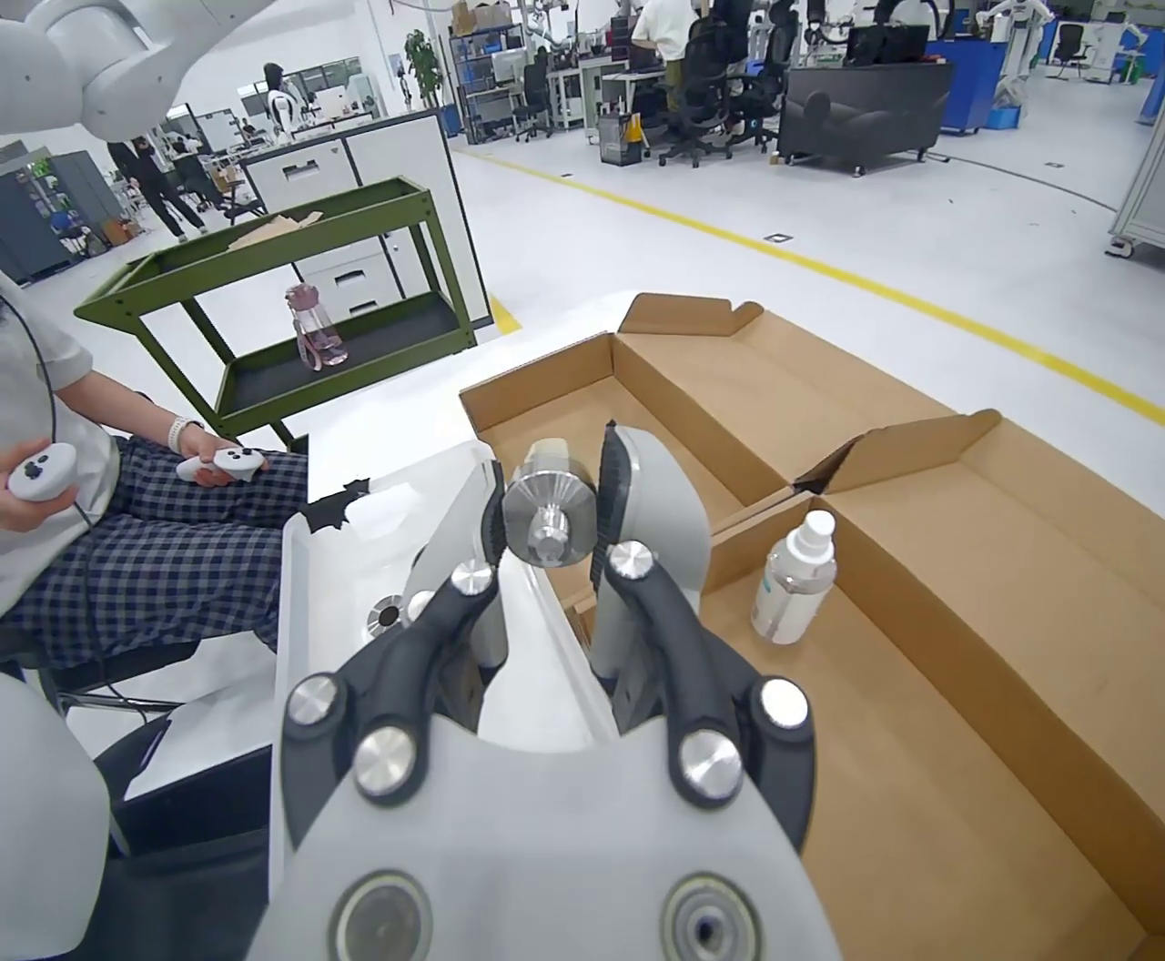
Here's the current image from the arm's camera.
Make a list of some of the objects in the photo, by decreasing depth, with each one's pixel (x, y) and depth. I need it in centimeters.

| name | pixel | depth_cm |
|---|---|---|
| black office chair | [531, 116] | 540.1 |
| green potted plant | [420, 52] | 524.2 |
| black office chair | [759, 101] | 372.0 |
| black office chair | [702, 97] | 348.2 |
| white cabinet | [383, 270] | 188.5 |
| clear plastic bottle | [319, 345] | 116.6 |
| green utility cart | [268, 386] | 113.9 |
| clear plastic bottle | [800, 570] | 25.6 |

